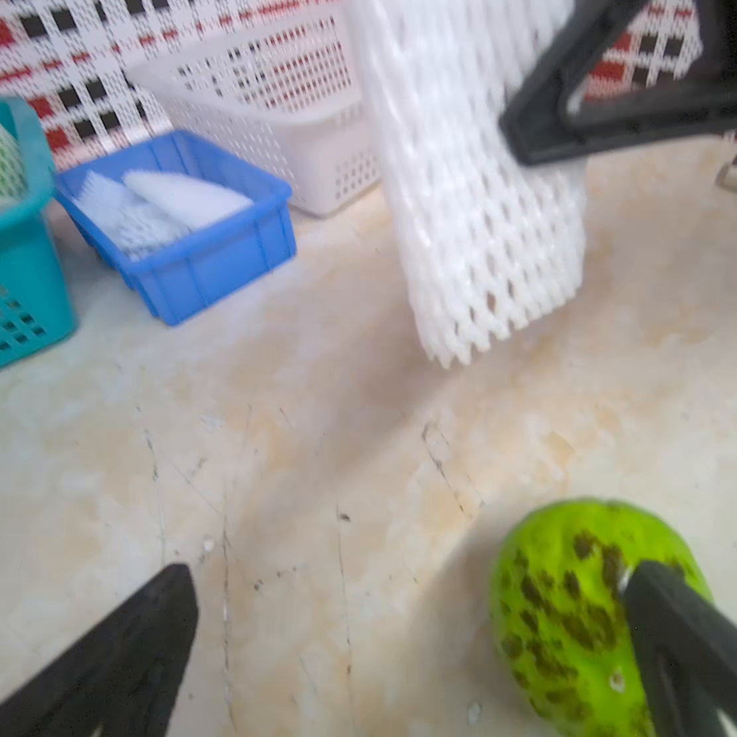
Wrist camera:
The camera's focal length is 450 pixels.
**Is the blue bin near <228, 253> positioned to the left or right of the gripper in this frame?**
left

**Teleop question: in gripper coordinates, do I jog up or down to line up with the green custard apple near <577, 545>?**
down

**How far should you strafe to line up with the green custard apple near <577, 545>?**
right 53 mm

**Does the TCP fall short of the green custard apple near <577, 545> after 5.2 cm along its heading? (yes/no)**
no

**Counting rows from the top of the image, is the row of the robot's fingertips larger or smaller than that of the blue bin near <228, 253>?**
larger

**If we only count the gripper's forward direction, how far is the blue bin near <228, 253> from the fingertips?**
267 mm

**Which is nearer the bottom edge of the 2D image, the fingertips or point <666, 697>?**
point <666, 697>

